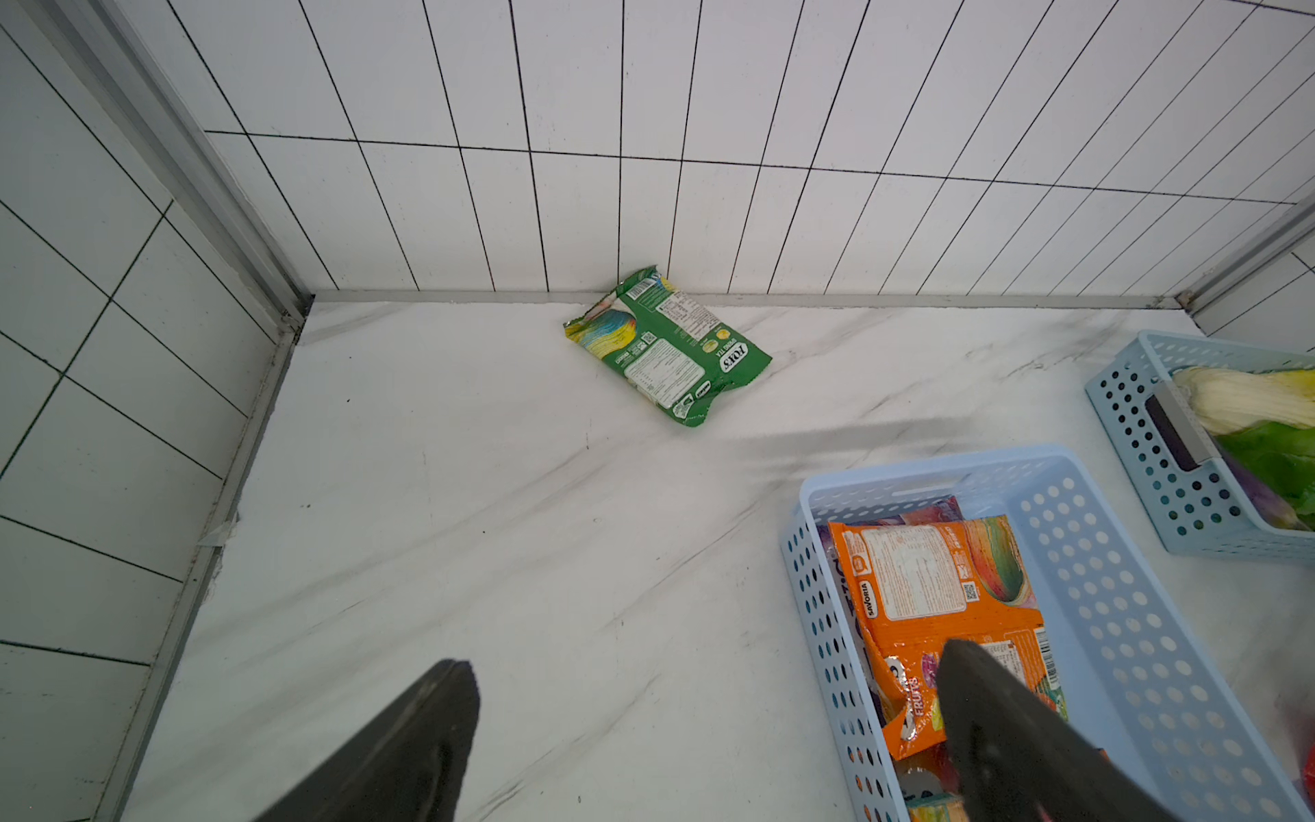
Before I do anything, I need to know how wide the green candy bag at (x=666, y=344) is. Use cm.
15.9
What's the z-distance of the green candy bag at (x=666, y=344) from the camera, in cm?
46.3
